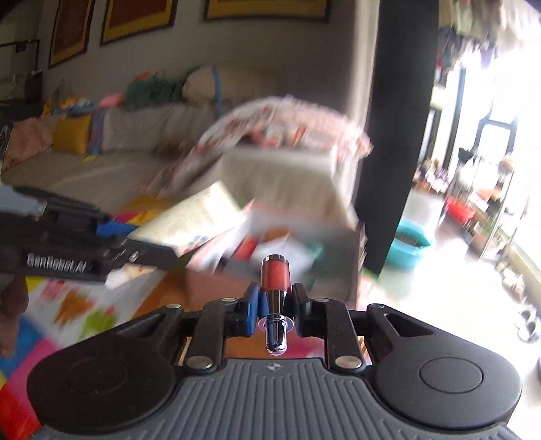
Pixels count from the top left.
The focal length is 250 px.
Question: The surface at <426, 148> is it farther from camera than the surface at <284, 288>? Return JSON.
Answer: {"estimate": true}

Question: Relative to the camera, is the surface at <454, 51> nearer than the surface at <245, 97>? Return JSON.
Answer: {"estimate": false}

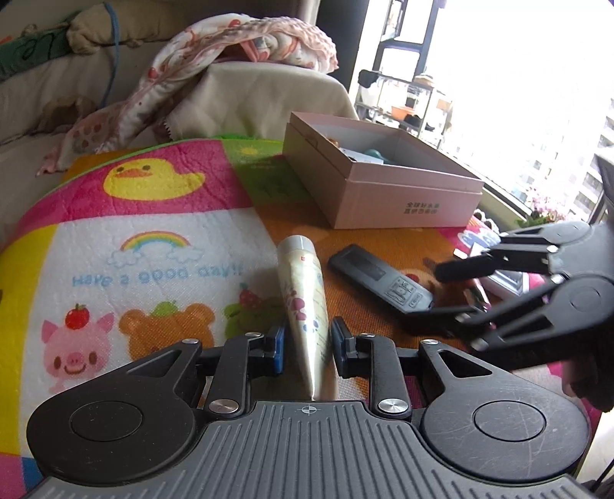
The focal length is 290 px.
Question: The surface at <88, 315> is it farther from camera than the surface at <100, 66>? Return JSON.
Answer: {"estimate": false}

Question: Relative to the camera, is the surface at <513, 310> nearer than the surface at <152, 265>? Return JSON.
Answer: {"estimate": true}

